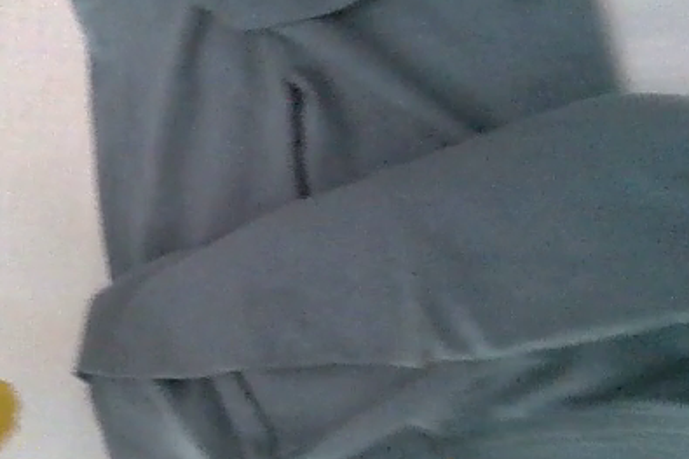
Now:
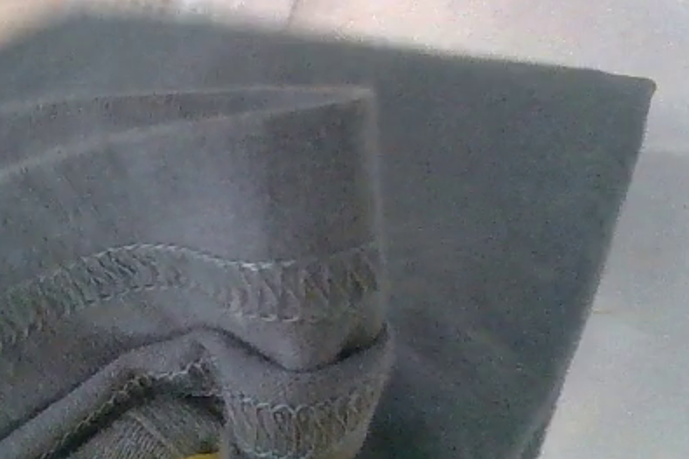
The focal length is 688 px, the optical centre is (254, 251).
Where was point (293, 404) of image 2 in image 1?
moved
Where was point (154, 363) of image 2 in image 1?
moved
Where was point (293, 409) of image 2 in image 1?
moved
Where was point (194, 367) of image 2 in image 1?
moved
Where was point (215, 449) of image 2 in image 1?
moved
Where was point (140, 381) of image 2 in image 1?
moved
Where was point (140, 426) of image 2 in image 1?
moved
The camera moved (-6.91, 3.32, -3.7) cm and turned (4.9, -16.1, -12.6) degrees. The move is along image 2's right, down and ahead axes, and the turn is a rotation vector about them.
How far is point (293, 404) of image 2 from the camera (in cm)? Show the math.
Match in image 1: it moved, so can't triangulate
Estimated depth ≈ 7.5 cm
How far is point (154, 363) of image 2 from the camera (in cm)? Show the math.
Match in image 1: it moved, so can't triangulate
Estimated depth ≈ 9.2 cm
